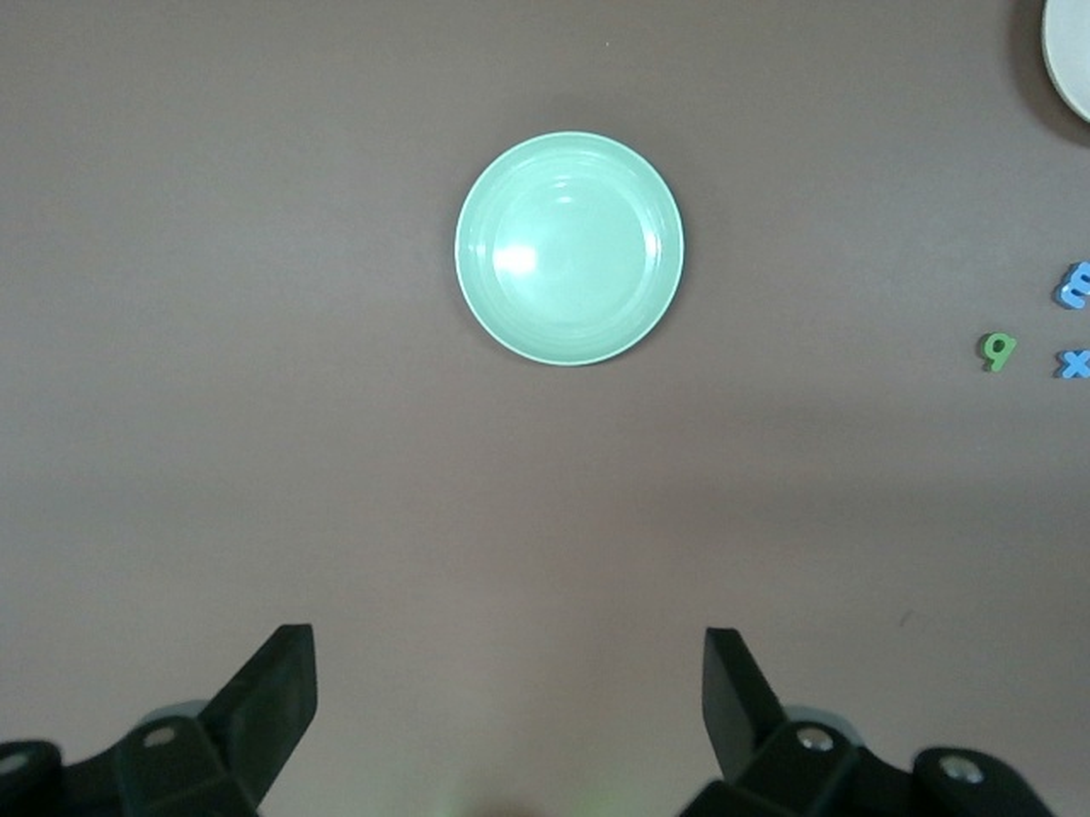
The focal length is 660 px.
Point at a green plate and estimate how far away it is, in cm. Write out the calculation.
Location: (571, 249)
Edges: (568, 131), (568, 365)
Apparent size = 365 - 131 = 234 px
Physical size ≈ 20.1 cm
Distance from the camera = focal length · physical size / apparent size = 660 · 20.1 / 234 = 56.7 cm
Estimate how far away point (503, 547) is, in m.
0.647
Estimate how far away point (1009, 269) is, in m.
0.583
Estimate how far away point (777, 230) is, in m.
0.589
